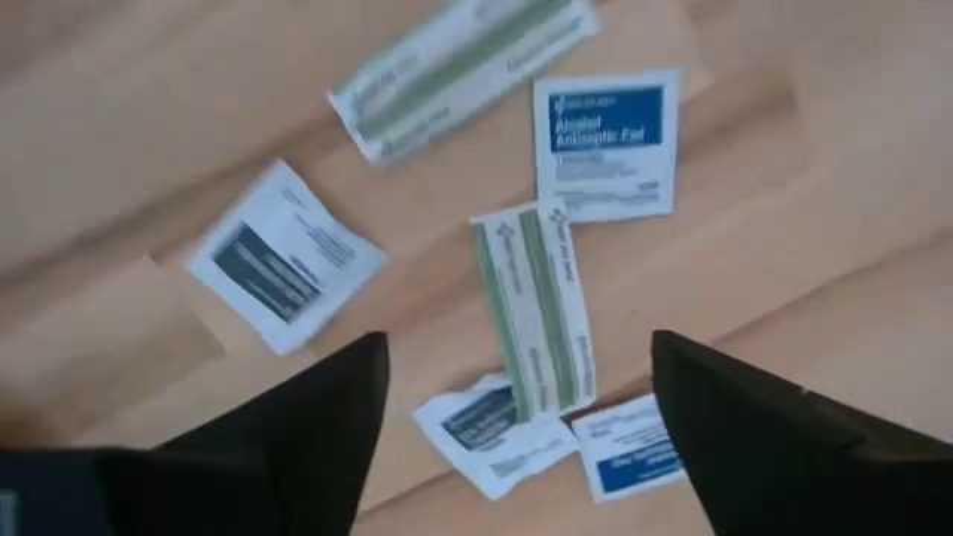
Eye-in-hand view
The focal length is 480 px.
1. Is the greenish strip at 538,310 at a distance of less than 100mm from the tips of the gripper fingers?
yep
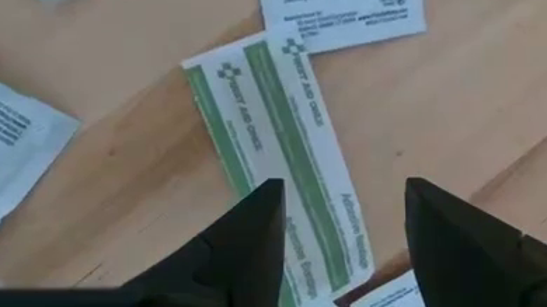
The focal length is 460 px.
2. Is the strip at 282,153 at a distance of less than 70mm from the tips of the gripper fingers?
yep
